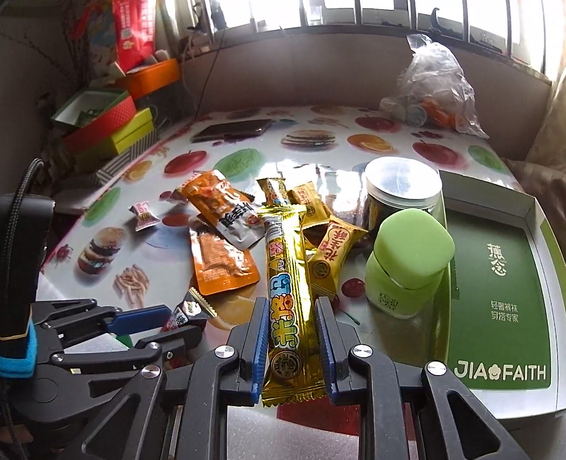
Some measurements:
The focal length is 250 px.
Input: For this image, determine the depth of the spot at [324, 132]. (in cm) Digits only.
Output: 42.2
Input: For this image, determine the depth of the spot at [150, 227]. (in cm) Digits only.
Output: 28.6
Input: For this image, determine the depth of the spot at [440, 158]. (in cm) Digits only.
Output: 32.2
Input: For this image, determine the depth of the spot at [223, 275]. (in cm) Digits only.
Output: 20.7
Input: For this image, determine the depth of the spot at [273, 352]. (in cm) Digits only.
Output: 10.2
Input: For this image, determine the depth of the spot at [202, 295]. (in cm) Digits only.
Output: 20.0
